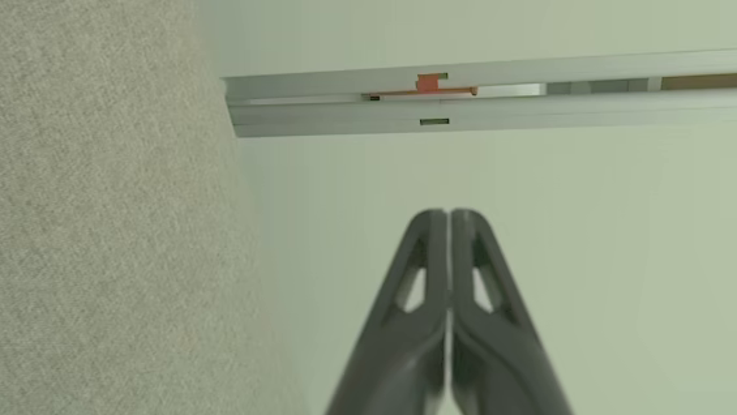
Give me the range from the camera to the point at 112,201.
29 cm.
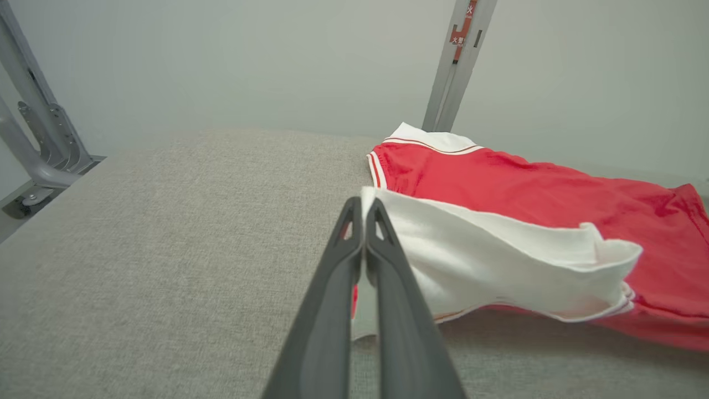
Give me the range from the camera to the point at 306,36.
59 cm.
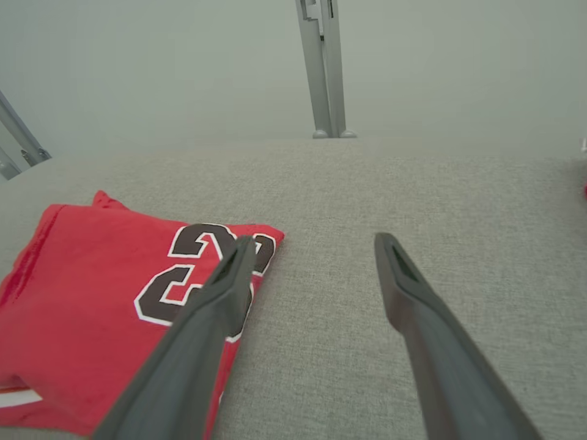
Give me the range from the camera to the point at 370,28.
55 cm.
